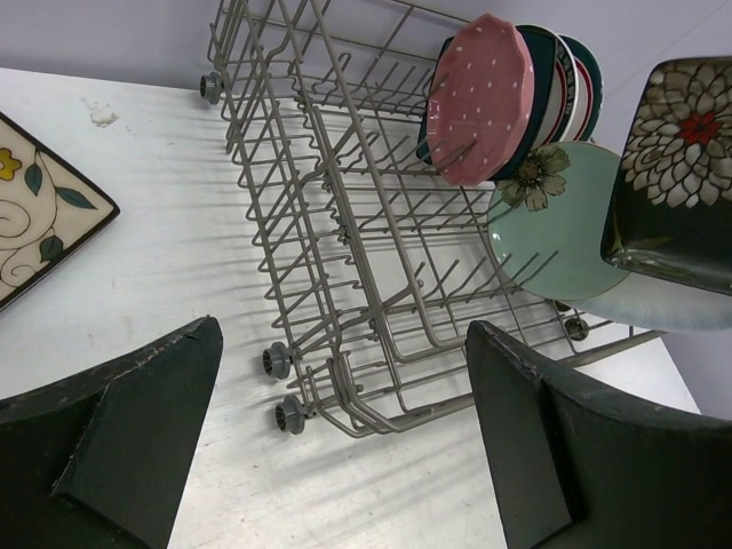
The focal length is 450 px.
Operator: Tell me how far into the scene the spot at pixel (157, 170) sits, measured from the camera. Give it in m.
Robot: About 0.474 m
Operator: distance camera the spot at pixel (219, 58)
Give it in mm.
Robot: About 480 mm
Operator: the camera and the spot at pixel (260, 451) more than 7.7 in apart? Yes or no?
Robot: Yes
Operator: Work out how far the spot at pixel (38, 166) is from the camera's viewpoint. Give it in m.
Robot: About 0.404 m
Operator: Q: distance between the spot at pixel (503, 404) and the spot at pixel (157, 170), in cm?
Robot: About 46.4 cm
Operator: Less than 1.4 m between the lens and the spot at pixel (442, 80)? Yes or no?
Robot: Yes
